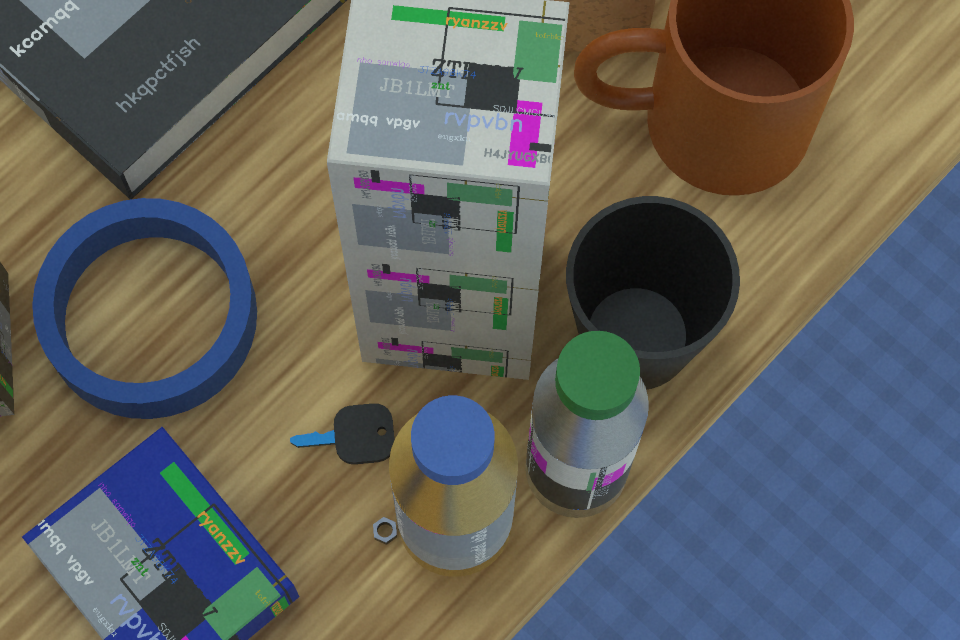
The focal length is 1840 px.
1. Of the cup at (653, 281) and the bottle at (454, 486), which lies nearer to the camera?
The bottle.
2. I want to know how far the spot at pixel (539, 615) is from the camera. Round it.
58 in.
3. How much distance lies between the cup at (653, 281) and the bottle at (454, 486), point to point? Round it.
7 in.
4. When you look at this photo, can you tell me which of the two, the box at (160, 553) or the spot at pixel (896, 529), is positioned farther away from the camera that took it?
The spot at pixel (896, 529).
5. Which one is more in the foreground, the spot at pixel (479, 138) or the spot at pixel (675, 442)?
The spot at pixel (479, 138).
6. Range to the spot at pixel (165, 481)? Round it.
30 in.
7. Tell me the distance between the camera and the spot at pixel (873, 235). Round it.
33 in.
